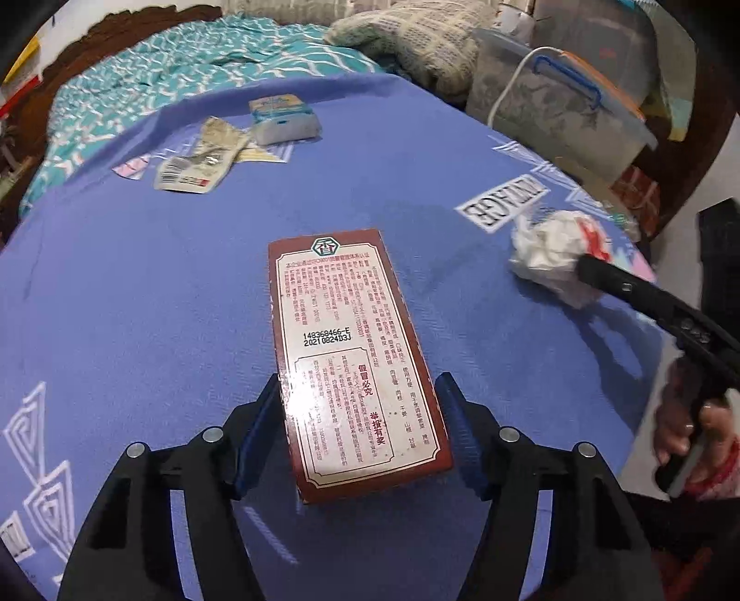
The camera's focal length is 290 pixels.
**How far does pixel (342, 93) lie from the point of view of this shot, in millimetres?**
377

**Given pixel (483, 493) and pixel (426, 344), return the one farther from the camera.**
pixel (426, 344)

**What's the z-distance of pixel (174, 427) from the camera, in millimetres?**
111

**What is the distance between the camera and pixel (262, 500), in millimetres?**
102

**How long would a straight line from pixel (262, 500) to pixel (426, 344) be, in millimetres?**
117

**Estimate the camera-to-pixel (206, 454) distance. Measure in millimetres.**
64

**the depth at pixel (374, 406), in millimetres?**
100

